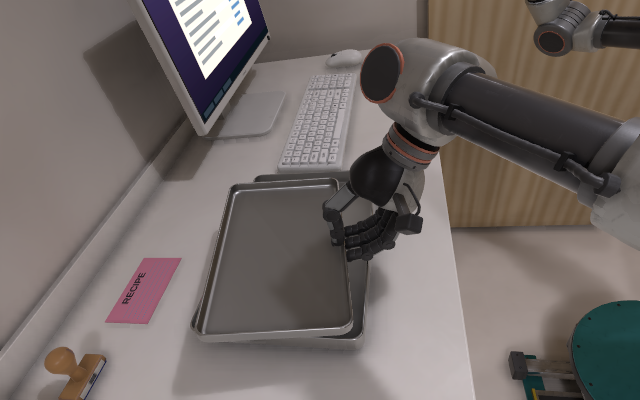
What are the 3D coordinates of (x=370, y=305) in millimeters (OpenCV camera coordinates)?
(70, 146, 528)

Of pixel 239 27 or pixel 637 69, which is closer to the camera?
pixel 239 27

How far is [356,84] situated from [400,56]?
77.3 centimetres

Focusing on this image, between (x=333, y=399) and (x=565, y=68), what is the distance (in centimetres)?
129.3

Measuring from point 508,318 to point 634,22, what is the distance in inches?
40.09

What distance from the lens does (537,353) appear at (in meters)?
1.309

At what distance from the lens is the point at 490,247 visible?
65.91 inches

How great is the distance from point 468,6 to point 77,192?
115.5 cm

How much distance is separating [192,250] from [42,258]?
0.725 feet

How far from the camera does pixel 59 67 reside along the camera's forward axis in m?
0.632

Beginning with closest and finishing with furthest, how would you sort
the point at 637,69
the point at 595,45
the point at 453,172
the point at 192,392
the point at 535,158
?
the point at 535,158 < the point at 192,392 < the point at 595,45 < the point at 637,69 < the point at 453,172

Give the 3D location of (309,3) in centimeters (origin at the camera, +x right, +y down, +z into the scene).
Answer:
(-3.5, -64.8, 125.5)

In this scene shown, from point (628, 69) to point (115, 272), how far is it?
1544 mm

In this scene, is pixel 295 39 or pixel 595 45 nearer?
pixel 595 45

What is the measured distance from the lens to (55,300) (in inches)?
23.36

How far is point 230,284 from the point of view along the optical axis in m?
0.493

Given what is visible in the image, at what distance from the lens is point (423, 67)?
0.965ft

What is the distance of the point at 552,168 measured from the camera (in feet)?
0.782

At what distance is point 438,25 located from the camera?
1.202 metres

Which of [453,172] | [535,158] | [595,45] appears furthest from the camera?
[453,172]

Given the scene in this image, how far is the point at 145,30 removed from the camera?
0.627 meters

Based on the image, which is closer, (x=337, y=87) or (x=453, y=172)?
(x=337, y=87)

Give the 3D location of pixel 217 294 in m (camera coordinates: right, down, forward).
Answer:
(-0.130, 0.120, 0.482)
